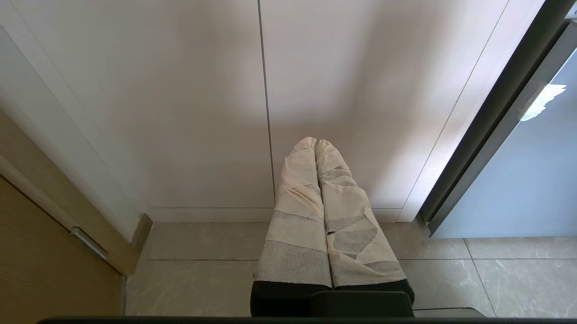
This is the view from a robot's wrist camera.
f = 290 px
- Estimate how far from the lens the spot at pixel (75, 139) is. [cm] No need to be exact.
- 75cm
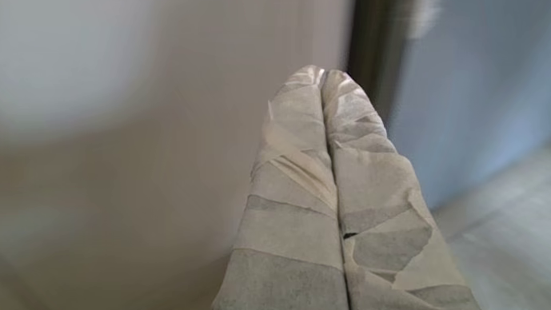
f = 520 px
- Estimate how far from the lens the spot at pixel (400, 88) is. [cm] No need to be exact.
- 76cm
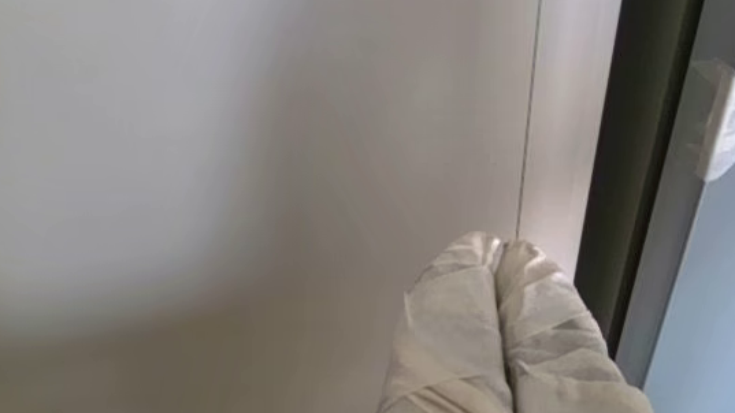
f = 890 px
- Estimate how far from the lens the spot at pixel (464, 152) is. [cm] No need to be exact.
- 68cm
